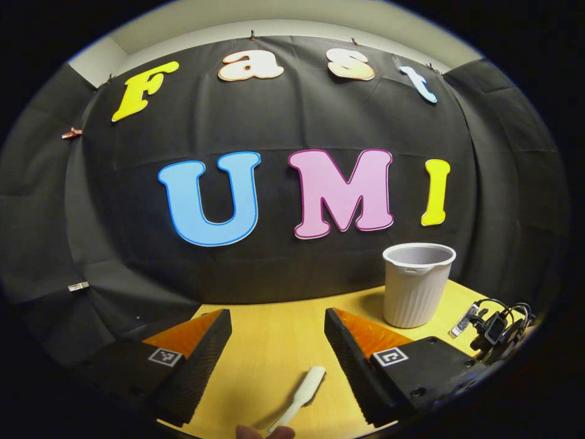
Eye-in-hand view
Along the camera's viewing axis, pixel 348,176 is 56.2 cm out.
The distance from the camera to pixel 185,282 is 57.2 cm.
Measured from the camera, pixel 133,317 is 55.7 cm away.
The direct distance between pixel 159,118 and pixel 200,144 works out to 23.1 cm.
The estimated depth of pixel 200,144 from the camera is 51.5 cm.
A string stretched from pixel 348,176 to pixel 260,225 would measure 31.2 cm.
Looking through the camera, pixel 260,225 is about 56.3 cm away.
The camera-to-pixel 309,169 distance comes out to 55.1 cm.
